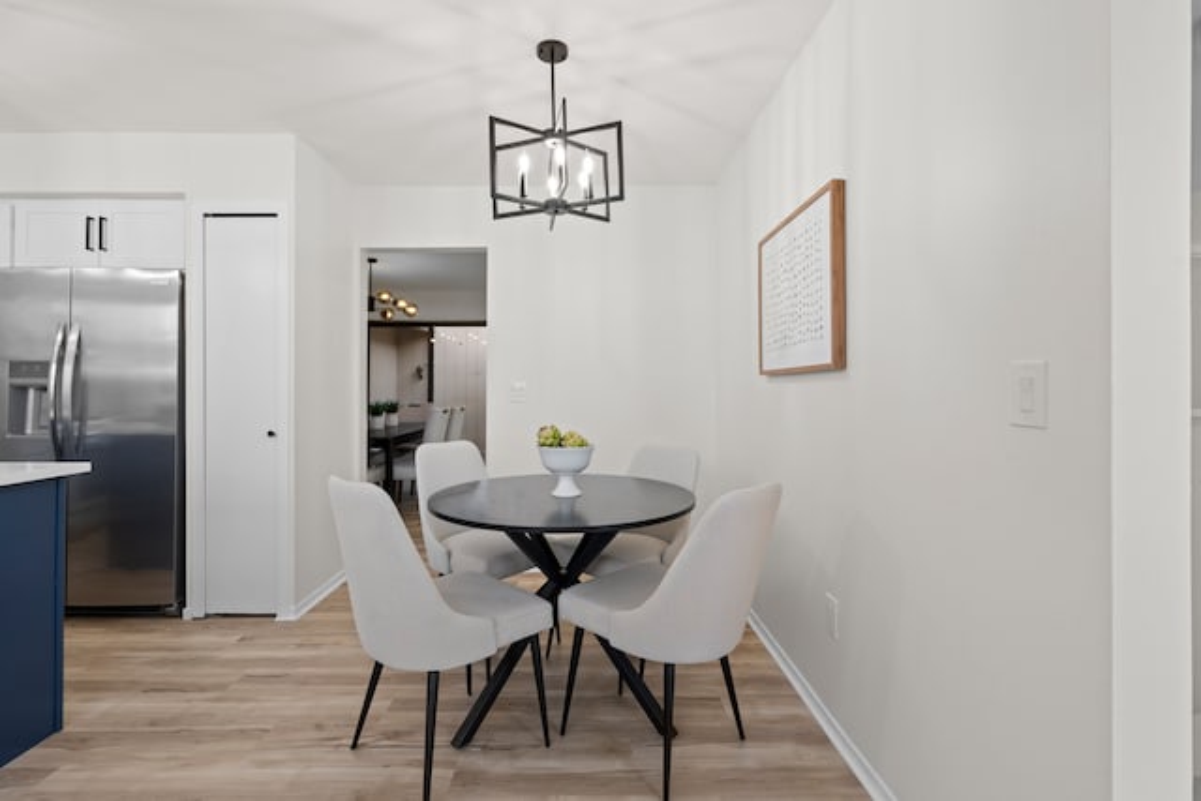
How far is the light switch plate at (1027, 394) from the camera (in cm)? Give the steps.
Edges: (1029, 360), (1029, 428)
Physical size ≈ 12.5 cm
Size in pixels = 428 − 360 = 68 px
Focal length ≈ 620 px
Distance from the camera = focal length × physical size ÷ size in pixels = 620 × 12.5 ÷ 68 = 114.0 cm
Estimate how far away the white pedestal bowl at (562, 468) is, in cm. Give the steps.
Edges: (538, 452), (592, 452)
Physical size ≈ 19.6 cm
Size in pixels = 592 − 538 = 54 px
Distance from the camera = focal length × physical size ÷ size in pixels = 620 × 19.6 ÷ 54 = 225.0 cm
